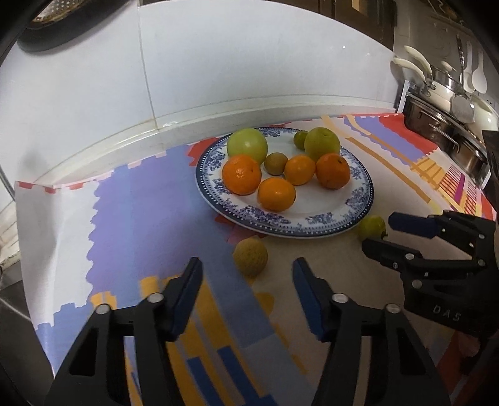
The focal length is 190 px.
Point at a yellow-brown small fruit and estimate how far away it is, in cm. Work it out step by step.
Position in the image: (251, 256)
Edges: (244, 239), (257, 275)
Span in the image = √((257 - 244)² + (275 - 239)²) = 38 px
True span ≈ 2.9 cm
Depth = focal length × true span / span in the image = 190 × 2.9 / 38 = 14.5 cm
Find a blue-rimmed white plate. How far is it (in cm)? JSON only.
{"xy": [330, 226], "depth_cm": 15.9}
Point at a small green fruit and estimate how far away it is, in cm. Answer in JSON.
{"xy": [370, 227], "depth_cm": 14.4}
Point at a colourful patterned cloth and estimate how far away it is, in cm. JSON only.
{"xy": [131, 218], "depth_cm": 18.5}
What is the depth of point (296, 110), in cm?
31.5
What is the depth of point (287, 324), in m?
0.116
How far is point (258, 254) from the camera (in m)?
0.134
